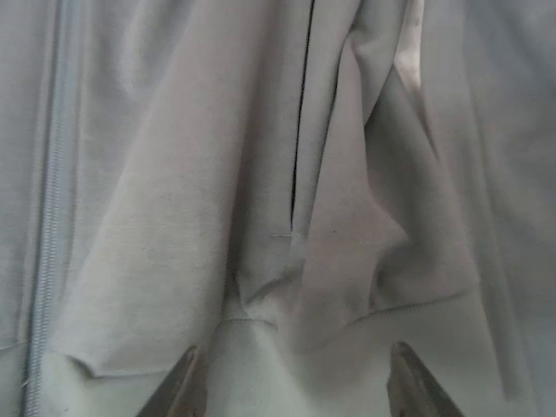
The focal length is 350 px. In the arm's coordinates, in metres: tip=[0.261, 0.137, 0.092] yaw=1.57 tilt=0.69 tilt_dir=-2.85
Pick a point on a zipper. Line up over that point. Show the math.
Zipper: at (57, 171)
Where the gripper would land: (330, 305)
Gap right in the picture ≈ -0.122 m
Gap up in the picture ≈ 0.059 m
Picture right, in the arm's axes = (cos(yaw), sin(yaw)) = (cos(1.57), sin(1.57)) = (0.001, 1.000)
Picture up, in the arm's axes = (-sin(yaw), cos(yaw)) = (-1.000, 0.001)
Move = gap right * picture right + gap up * picture up = -0.122 * (0.001, 1.000) + 0.059 * (-1.000, 0.001) = (-0.059, -0.122) m
New position = tip + move = (0.261, 0.137) + (-0.059, -0.122) = (0.202, 0.015) m
Distance to move = sqrt((-0.059)^2 + (-0.122)^2) = 0.136 m
Lined up already (within 0.02 m)? 0.136 >= 0.02, so no
